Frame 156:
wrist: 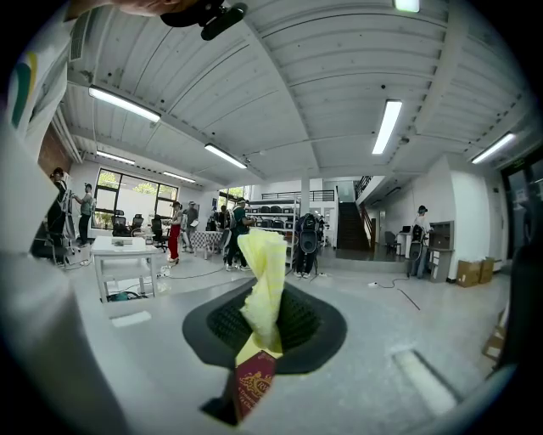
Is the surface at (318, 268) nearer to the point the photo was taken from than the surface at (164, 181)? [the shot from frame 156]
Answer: yep
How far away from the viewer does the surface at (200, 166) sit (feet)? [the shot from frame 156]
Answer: 11.8 ft
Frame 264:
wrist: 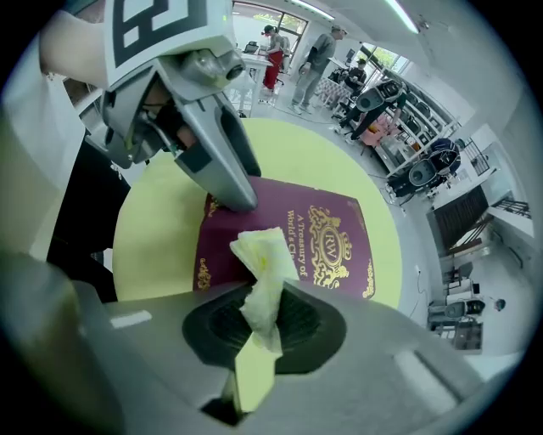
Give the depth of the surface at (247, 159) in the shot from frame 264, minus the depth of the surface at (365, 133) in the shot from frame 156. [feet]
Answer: -5.3 ft
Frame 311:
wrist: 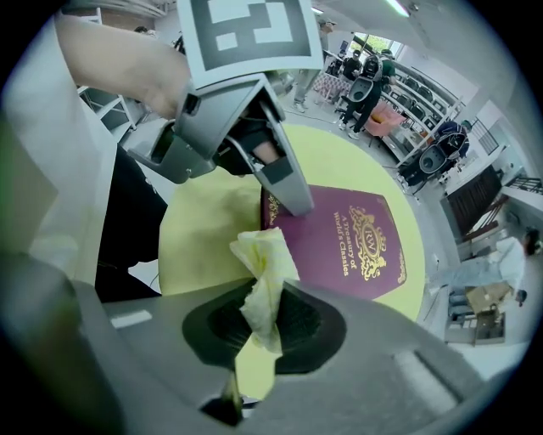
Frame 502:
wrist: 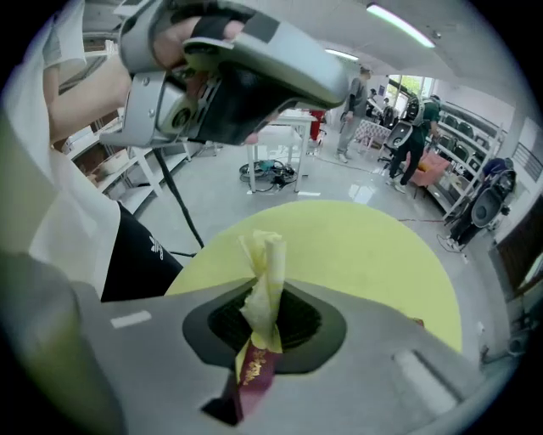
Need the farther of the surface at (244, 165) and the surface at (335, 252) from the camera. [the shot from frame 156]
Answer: the surface at (335, 252)
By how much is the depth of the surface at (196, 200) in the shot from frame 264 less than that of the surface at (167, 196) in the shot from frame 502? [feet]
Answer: 4.0 ft
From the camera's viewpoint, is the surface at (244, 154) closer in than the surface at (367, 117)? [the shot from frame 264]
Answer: yep
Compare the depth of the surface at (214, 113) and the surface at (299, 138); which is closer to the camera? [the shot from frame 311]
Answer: the surface at (214, 113)
